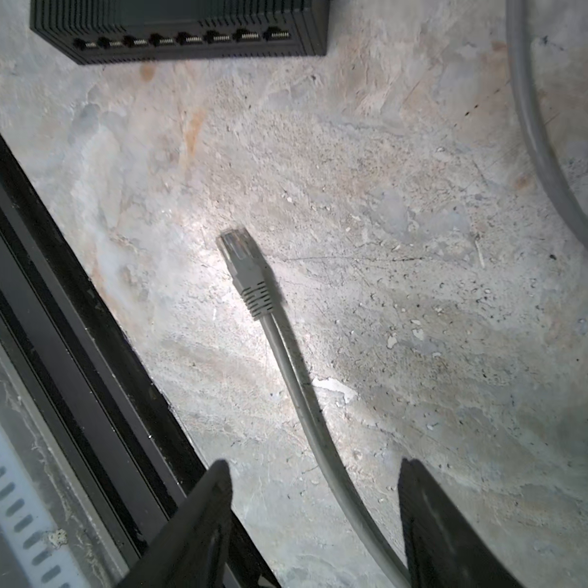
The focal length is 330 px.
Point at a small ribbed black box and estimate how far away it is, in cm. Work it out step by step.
Pixel: (103, 31)
Edge pixels: (35, 32), (327, 32)
Apparent size = 327 - 35 = 292 px
True size ≈ 14.0 cm
Distance = focal length × true size / apparent size = 330 × 14.0 / 292 = 15.8 cm
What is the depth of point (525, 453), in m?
0.146
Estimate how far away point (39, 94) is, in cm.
19.1
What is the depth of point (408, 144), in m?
0.150
